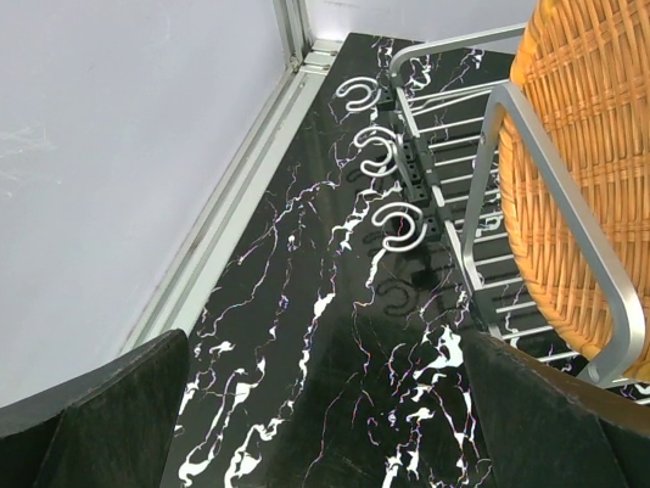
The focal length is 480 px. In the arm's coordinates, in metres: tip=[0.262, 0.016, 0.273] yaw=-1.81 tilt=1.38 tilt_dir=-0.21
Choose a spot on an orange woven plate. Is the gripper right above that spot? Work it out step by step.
Orange woven plate: at (627, 147)
Spot straight below the gripper: (367, 472)
Offset right in the image ≈ 0.119 m
Offset up in the image ≈ 0.087 m
Image right, in the arm's axes = (cos(yaw), sin(yaw)) = (cos(-1.81), sin(-1.81)) = (-0.237, -0.972)
Image up, in the arm's axes = (-sin(yaw), cos(yaw)) = (0.972, -0.237)
Move = offset right × image right + offset up × image up = 0.119 × (-0.237, -0.972) + 0.087 × (0.972, -0.237) = (0.056, -0.136) m
Target = tip + move = (0.262, 0.016) + (0.056, -0.136) = (0.318, -0.120) m
Length of the move = √(0.056² + (-0.136)²) = 0.147 m
Lined up (within 0.02 m)? 0.147 ≥ 0.02, so no
